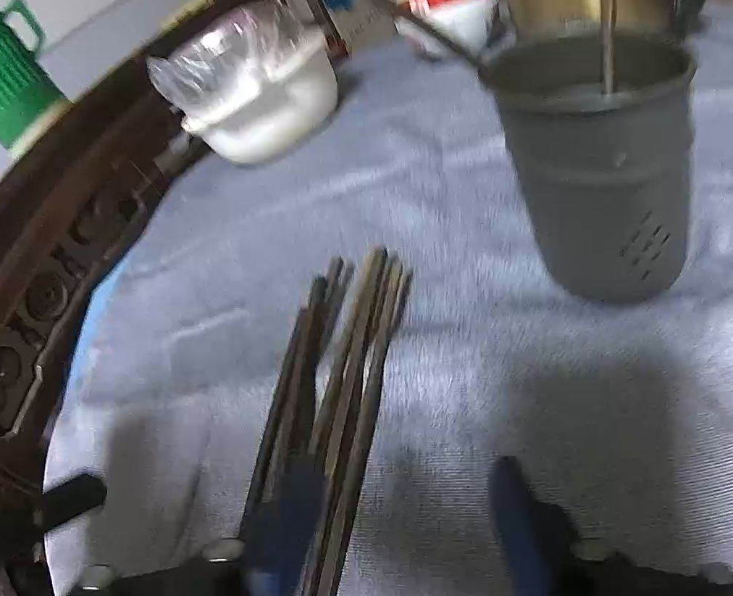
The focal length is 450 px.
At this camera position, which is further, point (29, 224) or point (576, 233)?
point (29, 224)

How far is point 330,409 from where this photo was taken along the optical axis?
20.8 cm

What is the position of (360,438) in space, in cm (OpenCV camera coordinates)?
(-0.3, 6.3, 19.3)

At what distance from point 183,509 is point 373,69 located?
51.5 centimetres

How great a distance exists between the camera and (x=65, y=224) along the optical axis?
459mm

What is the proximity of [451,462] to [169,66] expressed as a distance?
1.530ft

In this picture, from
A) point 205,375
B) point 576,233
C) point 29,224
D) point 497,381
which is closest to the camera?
point 576,233

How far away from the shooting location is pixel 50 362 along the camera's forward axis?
1.427 ft

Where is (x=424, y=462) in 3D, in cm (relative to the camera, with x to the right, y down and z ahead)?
(2.3, 6.7, 17.2)

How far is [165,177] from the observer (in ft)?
1.954

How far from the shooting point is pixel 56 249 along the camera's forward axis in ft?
1.480

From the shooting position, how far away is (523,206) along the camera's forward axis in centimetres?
23.8

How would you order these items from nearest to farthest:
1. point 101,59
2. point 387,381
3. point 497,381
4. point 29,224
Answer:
point 497,381, point 387,381, point 29,224, point 101,59

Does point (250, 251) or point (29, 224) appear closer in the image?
point (250, 251)

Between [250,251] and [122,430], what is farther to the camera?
[250,251]

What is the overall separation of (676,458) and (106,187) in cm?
63.5

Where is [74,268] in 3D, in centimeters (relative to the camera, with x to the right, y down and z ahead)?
(-37.1, -4.7, 47.8)

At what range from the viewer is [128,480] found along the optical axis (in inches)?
9.97

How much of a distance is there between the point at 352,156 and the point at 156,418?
259 mm

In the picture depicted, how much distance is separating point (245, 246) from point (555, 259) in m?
0.255

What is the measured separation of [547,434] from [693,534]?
70 mm

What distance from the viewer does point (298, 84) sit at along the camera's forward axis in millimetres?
402

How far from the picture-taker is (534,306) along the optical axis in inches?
7.59
